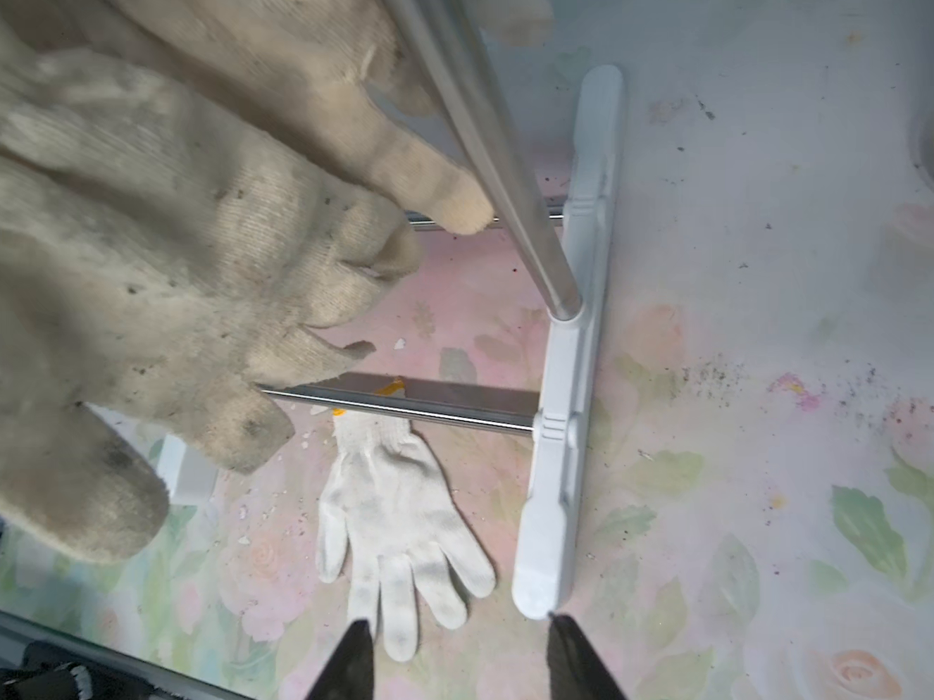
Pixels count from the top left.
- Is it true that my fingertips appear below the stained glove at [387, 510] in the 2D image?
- Yes.
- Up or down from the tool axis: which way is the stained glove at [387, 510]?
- Down.
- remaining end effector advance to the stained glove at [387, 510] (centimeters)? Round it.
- 24 cm.
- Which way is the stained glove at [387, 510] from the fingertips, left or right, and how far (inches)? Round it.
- 2 in to the left.
